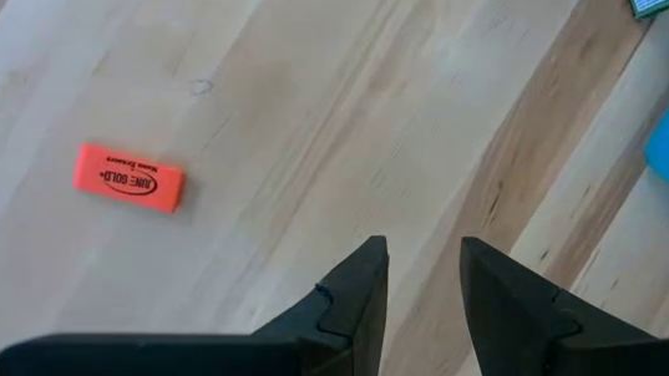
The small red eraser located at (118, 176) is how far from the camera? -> 19 centimetres
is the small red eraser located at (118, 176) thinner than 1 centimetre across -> no
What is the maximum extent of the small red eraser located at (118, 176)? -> 5 centimetres
